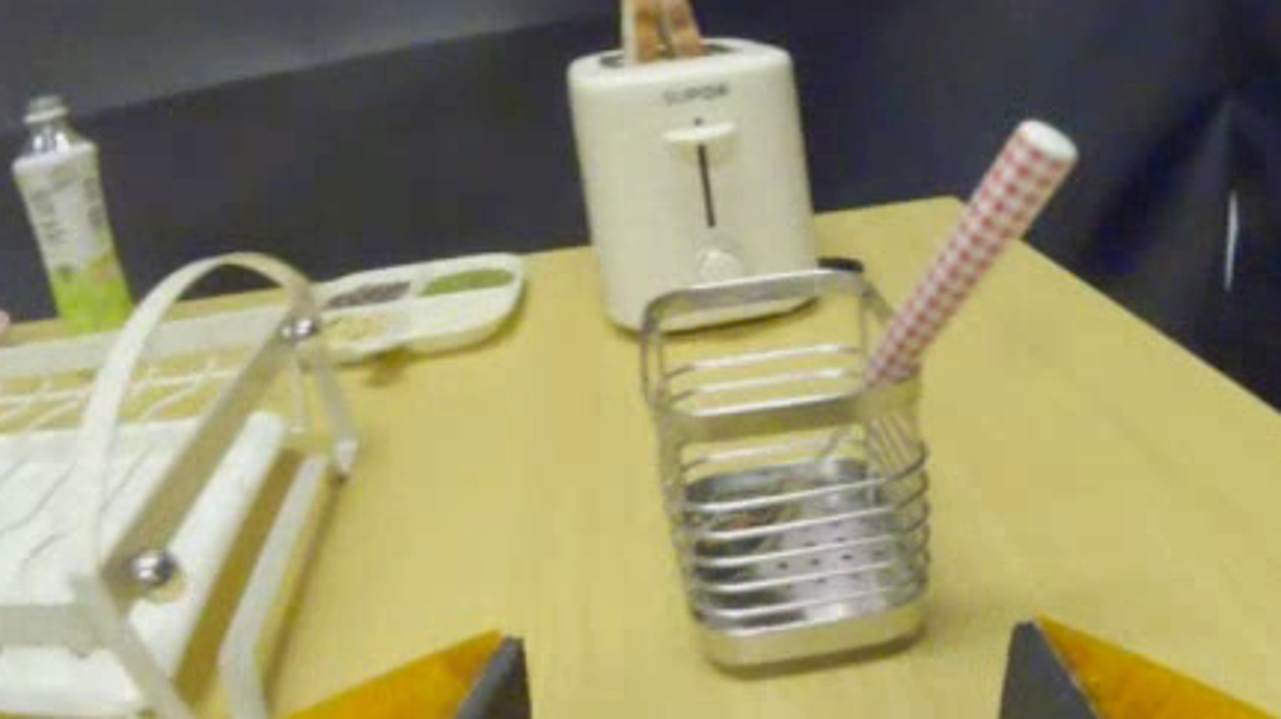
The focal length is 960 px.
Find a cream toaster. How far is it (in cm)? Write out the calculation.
Location: (691, 176)
Endpoints: (588, 195), (802, 163)
Apparent size = sqrt((802 - 588)**2 + (195 - 163)**2) = 216 px
True size ~ 11.7 cm
Distance from the camera = focal length * true size / apparent size = 960 * 11.7 / 216 = 52.0 cm
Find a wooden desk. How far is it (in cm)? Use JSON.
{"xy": [1279, 518], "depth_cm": 31.1}
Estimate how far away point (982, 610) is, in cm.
28.8
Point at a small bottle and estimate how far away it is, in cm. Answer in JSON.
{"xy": [66, 215], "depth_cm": 52.5}
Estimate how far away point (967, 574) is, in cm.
30.9
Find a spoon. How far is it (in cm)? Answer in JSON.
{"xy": [970, 254], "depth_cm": 20.7}
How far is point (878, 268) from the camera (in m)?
0.62
